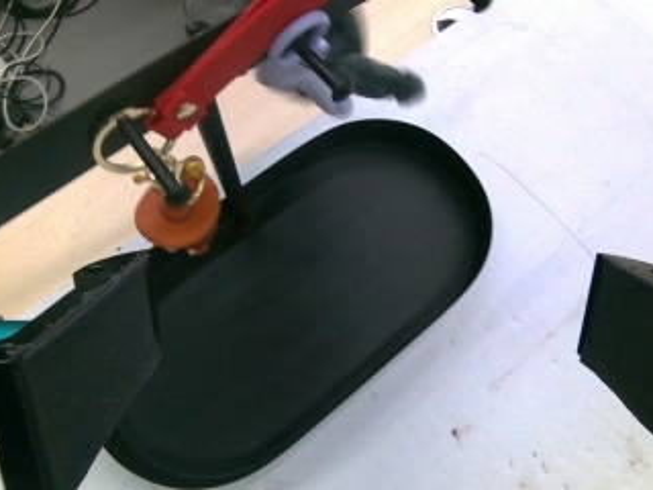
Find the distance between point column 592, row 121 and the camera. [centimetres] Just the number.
36.7

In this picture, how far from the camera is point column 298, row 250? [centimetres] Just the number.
32.2

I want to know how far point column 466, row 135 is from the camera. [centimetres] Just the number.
35.9

